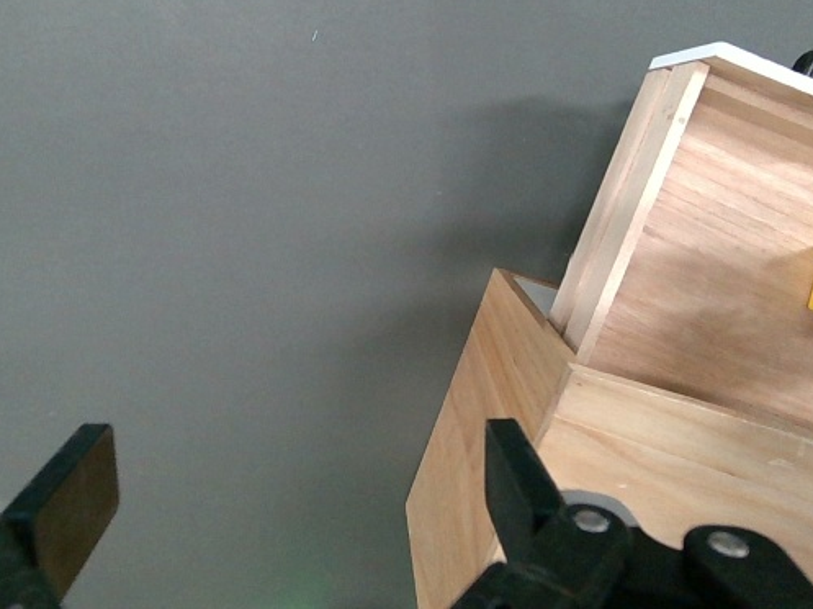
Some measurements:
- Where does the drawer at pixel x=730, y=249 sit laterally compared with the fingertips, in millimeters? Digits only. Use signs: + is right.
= 285
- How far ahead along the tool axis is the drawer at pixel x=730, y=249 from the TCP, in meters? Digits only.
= 0.286
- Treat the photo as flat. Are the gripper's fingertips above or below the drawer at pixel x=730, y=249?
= below
